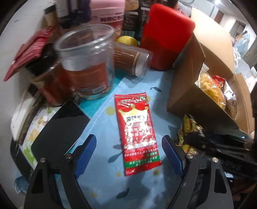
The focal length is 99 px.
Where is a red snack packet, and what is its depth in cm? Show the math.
Pixel: (136, 133)
Edges: (119, 135), (154, 131)
Size in the image = sqrt((154 - 119)**2 + (135 - 131)**2) = 35 px
True size ~ 5.6 cm
Distance from the camera = focal length * true size / size in the image = 99 * 5.6 / 35 = 15.8 cm
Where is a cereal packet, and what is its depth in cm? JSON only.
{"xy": [189, 126], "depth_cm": 13.3}
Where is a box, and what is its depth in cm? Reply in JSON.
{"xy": [184, 80], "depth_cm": 13.6}
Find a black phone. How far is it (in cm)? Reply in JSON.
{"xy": [61, 128], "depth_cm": 13.8}
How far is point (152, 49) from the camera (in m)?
0.18
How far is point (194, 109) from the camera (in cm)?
13.6
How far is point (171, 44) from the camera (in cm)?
15.3
